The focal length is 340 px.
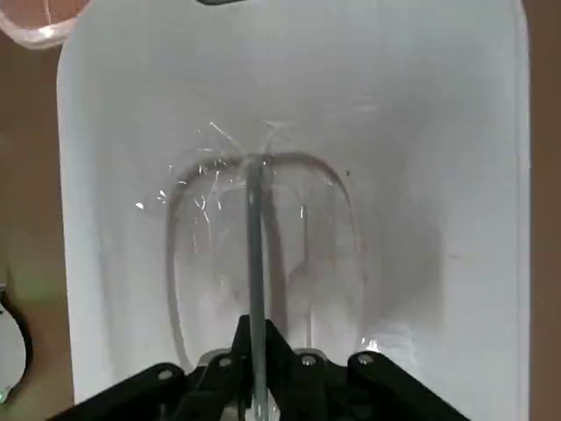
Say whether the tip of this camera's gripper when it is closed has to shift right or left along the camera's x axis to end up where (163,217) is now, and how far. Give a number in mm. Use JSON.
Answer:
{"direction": "left", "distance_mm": 62}

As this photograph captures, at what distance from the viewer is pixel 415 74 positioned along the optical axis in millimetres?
168

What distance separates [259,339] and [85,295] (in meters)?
0.139

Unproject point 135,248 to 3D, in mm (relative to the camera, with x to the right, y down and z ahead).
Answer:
(-89, 22, 205)

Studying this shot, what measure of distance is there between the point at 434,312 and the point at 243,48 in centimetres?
17.1

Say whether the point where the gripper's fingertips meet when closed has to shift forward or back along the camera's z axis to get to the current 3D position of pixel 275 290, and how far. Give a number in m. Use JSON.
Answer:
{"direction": "forward", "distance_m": 0.030}

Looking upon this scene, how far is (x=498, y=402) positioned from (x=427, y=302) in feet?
0.199

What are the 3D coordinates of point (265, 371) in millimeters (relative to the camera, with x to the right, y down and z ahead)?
(-5, 48, 103)

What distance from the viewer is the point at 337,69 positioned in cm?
17.3

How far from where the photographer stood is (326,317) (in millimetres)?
182

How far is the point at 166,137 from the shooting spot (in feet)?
0.651

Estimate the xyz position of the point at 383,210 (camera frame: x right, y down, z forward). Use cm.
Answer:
(5.4, -0.1, 18.0)

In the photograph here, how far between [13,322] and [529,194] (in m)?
0.693

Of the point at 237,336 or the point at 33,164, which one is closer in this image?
the point at 237,336

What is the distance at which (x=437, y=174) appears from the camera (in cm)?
17.1

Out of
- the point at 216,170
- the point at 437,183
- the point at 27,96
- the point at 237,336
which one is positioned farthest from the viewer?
the point at 27,96

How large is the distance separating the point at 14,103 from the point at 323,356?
61.8 cm

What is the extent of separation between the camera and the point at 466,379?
0.172 metres

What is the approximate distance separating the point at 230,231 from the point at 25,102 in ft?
1.658

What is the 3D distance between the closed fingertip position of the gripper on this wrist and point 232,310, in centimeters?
3.8

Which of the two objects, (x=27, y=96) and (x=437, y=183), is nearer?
(x=437, y=183)

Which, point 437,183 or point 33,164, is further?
point 33,164

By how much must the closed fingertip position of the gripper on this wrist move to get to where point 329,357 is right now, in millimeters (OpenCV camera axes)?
(34, 24, 27)

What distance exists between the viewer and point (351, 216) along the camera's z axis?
180 mm

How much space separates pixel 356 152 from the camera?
7.07 inches

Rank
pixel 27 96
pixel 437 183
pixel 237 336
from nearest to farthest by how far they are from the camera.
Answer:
pixel 237 336 < pixel 437 183 < pixel 27 96

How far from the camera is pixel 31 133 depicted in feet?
1.653
